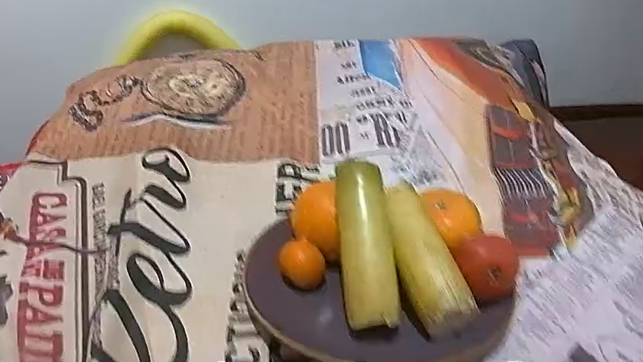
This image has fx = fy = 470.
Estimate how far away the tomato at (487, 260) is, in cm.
32.3
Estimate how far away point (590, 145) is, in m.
1.753
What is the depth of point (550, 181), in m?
0.458
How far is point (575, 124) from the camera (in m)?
1.868
